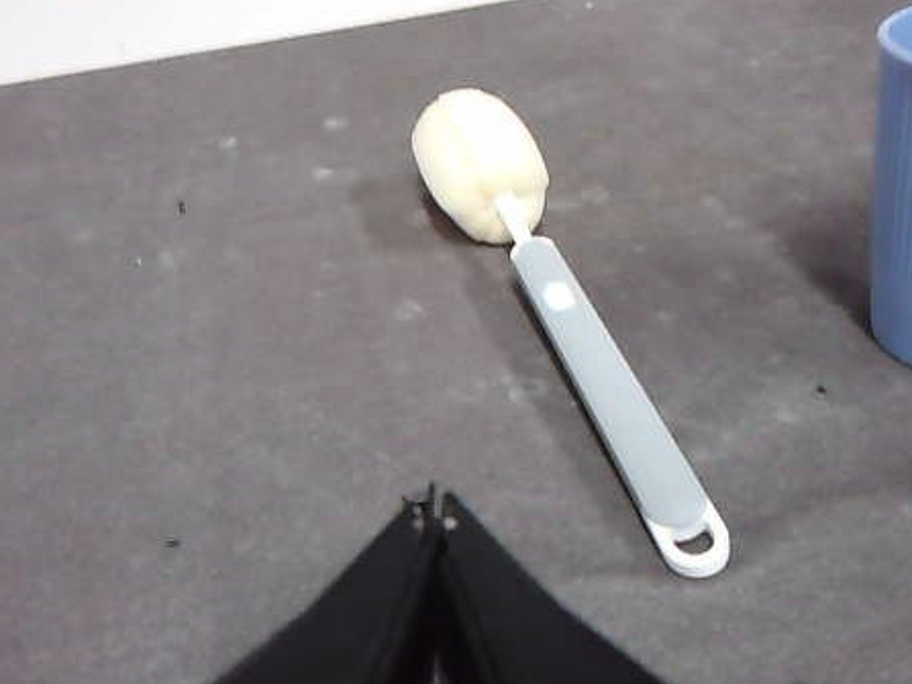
If arms enter from the left and right edges of the photo and the nearer arm always does the grasp, should the left arm take the handle?
Answer: no
Splitting the image down the middle, would the left piece hold more or less of the handle than the right piece?
Answer: less
